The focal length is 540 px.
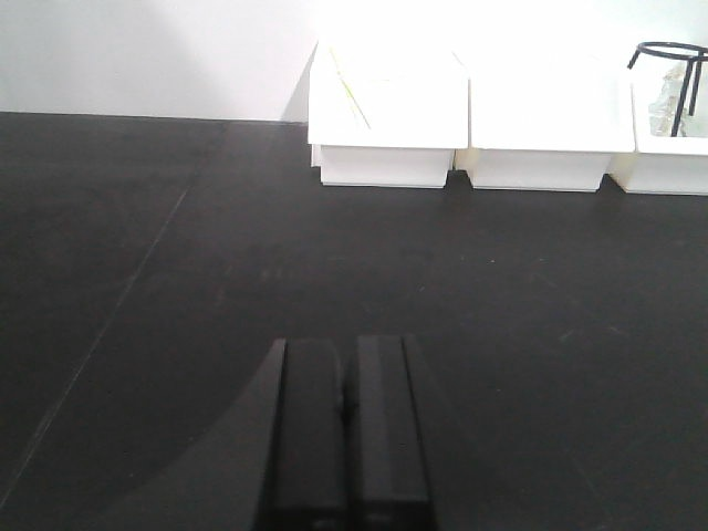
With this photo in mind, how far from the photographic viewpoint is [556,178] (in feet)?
1.855

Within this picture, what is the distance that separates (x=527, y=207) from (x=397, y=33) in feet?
0.989

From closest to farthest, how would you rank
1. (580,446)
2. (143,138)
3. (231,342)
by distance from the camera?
1. (580,446)
2. (231,342)
3. (143,138)

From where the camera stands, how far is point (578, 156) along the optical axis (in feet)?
1.788

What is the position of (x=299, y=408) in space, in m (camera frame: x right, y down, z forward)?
(-0.007, 0.028, 0.092)

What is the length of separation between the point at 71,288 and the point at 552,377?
1.115 feet

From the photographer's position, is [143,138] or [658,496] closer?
[658,496]

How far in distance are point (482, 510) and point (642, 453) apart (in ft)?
0.927

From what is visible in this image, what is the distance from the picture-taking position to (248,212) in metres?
0.513

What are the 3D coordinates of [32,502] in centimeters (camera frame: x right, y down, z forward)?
(-14.6, 12.3, 25.7)

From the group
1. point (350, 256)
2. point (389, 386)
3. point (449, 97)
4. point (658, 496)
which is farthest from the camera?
point (449, 97)

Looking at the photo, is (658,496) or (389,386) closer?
(389,386)

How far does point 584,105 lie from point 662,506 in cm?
39.0

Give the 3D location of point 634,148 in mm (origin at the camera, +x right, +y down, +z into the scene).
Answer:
(281, -89, 533)

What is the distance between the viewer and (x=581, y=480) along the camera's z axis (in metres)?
0.280

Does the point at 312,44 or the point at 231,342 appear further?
the point at 312,44

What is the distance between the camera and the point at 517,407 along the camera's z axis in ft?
1.046

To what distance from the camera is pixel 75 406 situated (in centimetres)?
30.7

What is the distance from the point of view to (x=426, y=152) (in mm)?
546

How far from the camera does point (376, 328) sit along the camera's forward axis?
37.4 centimetres

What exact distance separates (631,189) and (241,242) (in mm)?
406

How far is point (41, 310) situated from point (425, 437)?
37.2cm

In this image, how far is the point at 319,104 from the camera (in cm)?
53.2
